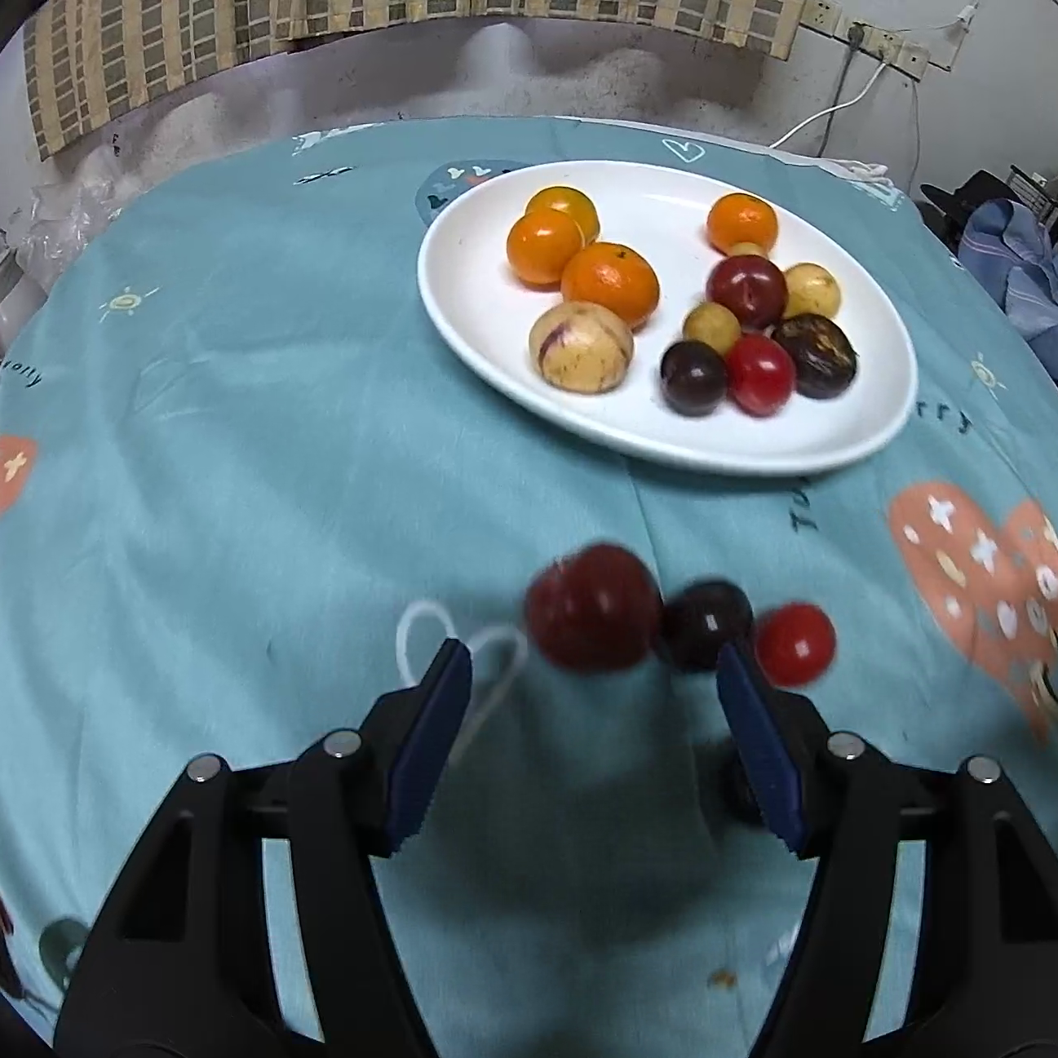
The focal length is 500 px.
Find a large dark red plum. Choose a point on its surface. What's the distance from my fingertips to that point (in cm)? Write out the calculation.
Where the fingertips would meet: pixel (591, 649), depth ≈ 13.1 cm
Large dark red plum: pixel (592, 608), depth ≈ 13.0 cm
Ahead = object depth - fingertip depth = 13.0 - 13.1 = -0.1 cm
Right of the fingertips ≈ 0.0 cm
Down from the fingertips ≈ -1.1 cm
Total distance = √(ahead² + right² + down²) = √((-0.1)² + 0.0² + (-1.1)²) = 1.1 cm
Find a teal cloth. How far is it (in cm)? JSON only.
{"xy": [265, 456], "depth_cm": 16.9}
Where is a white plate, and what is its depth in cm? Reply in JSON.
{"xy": [861, 431], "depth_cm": 18.9}
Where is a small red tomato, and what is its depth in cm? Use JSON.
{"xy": [759, 372], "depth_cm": 19.0}
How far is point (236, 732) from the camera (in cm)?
12.2
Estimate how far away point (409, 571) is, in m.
0.160
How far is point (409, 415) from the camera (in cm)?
18.7
